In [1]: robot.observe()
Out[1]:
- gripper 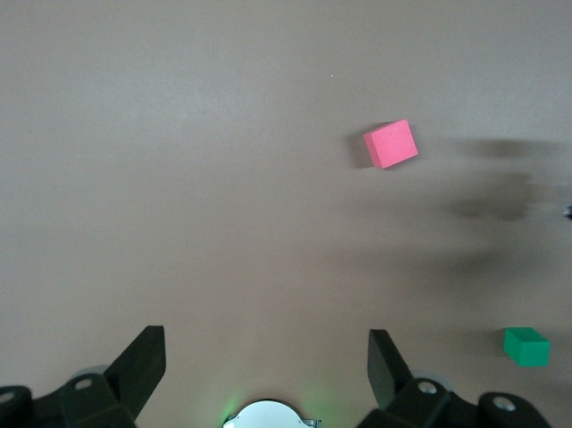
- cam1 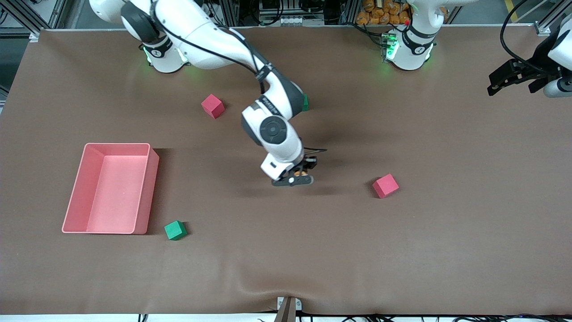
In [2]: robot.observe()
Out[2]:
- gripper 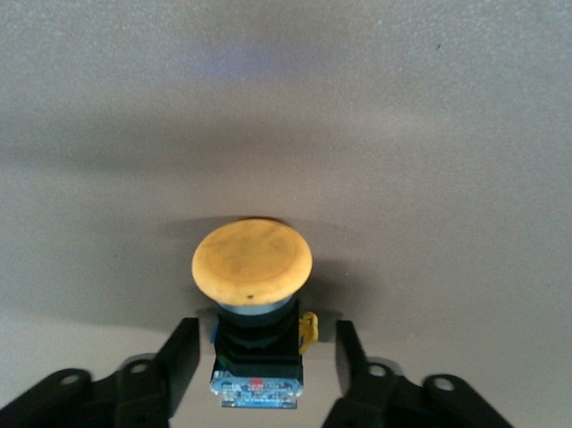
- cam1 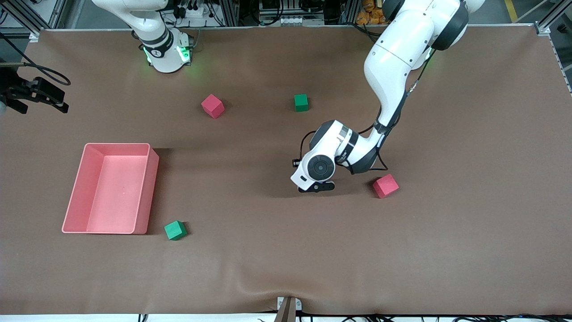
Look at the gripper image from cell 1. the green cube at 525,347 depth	62 centimeters.
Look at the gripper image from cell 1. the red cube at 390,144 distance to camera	54 centimeters.
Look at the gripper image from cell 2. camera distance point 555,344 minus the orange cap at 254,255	5 centimeters.
